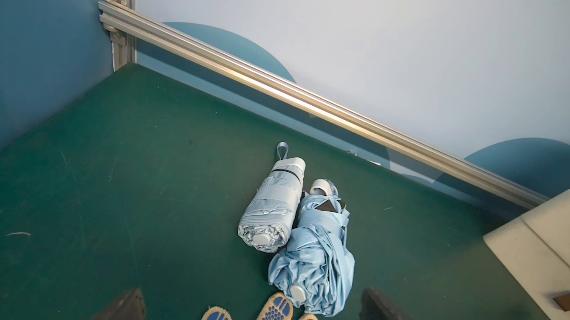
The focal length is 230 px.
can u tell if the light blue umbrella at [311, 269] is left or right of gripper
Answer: Right.
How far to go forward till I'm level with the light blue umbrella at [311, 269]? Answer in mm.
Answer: That'd be 104 mm.
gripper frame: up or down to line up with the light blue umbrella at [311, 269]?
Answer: You'd move down.
